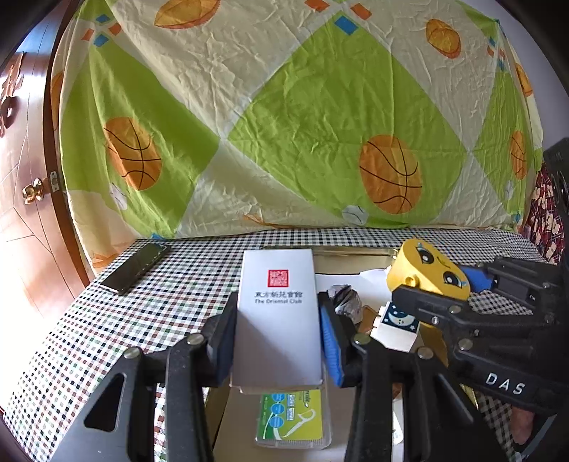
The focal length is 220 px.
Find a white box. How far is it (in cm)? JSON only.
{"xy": [277, 302], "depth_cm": 10.3}
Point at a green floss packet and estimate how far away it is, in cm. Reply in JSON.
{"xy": [290, 416], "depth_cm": 11.2}
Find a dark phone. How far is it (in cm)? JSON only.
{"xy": [137, 268], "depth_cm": 32.9}
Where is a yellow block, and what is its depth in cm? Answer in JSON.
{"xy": [426, 270], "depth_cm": 11.2}
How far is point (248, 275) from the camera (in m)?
0.113
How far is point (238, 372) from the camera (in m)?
0.081
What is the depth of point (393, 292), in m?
0.122
